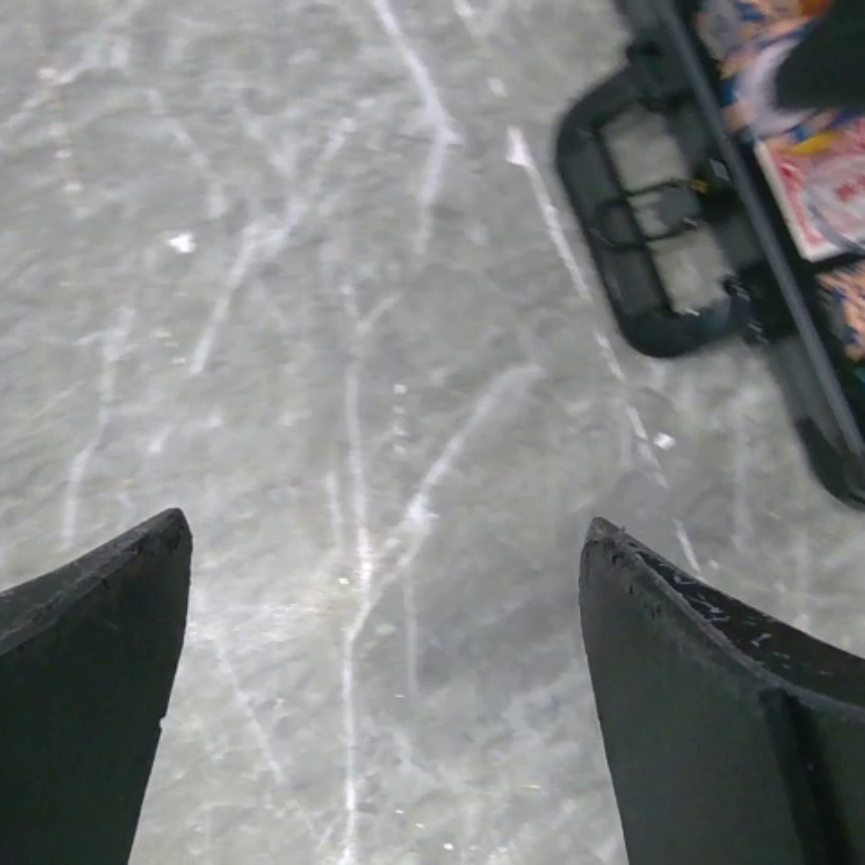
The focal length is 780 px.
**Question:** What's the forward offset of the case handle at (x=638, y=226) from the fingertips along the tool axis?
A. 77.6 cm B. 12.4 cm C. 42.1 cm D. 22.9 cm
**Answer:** D

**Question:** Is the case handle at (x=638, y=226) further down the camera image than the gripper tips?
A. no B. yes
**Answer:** A

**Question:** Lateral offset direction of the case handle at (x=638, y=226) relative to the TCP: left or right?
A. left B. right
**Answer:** B

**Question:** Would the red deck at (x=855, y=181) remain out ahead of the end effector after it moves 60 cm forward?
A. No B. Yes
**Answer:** A

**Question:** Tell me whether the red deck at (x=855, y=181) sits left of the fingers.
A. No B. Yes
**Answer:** A

